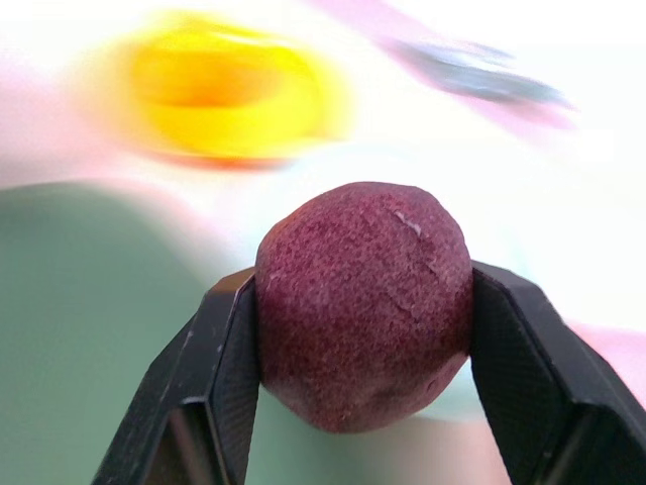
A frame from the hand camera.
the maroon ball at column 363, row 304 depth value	0.076 meters
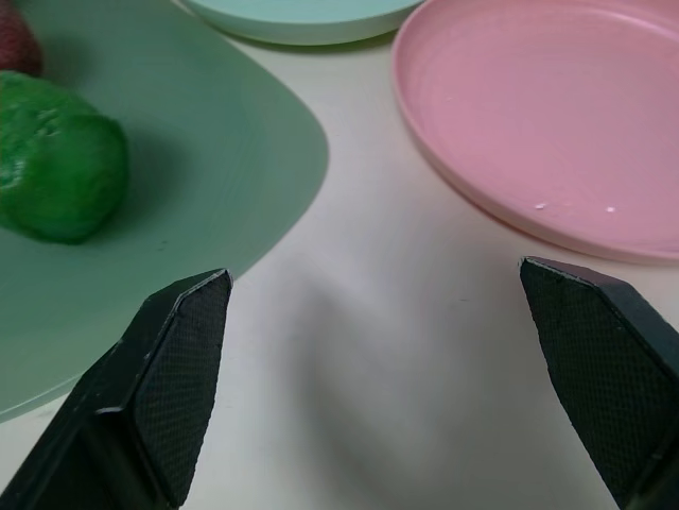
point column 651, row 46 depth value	0.239 meters
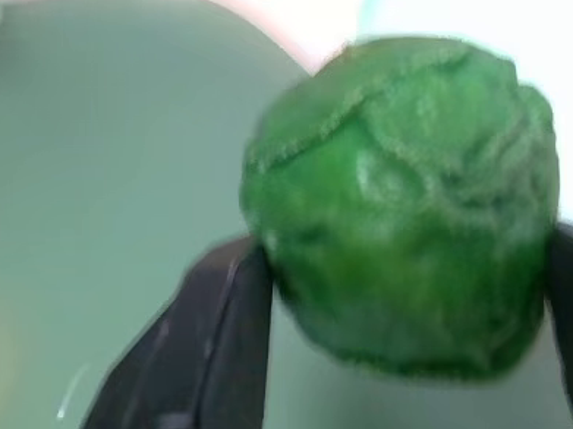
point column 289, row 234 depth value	0.084 meters
